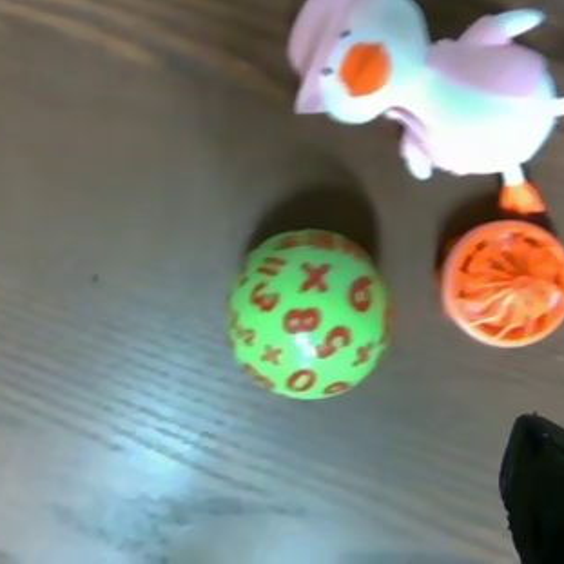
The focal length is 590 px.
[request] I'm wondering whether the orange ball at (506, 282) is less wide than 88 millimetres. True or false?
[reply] true
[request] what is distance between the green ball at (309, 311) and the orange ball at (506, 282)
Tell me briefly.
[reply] About 91 millimetres.
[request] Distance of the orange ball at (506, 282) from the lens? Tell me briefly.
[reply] The orange ball at (506, 282) sits about 236 millimetres away.
